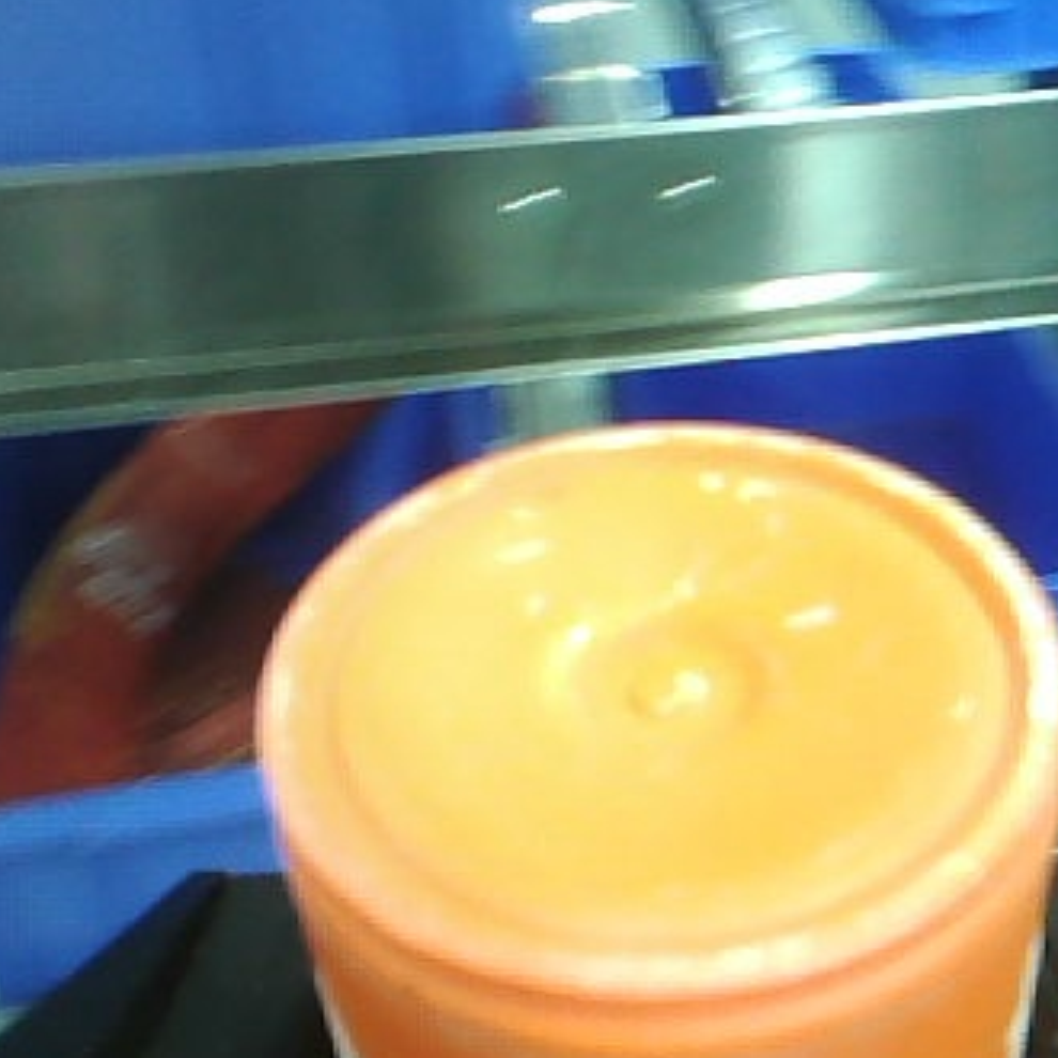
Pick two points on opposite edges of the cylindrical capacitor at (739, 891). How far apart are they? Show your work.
True size ≈ 4.2 cm
Edges: (293, 891), (1049, 891)
Size in pixels = 1049 - 293 = 756 px
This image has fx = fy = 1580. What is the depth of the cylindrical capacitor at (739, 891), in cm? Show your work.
Depth = focal length × true size / size in pixels = 1580 × 4.2 / 756 = 8.8 cm
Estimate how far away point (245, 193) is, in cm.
56.9
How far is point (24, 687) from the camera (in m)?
1.098
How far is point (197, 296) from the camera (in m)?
0.604
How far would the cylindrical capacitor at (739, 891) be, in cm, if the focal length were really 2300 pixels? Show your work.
Depth = focal length × true size / size in pixels = 2300 × 4.2 / 756 = 12.8 cm
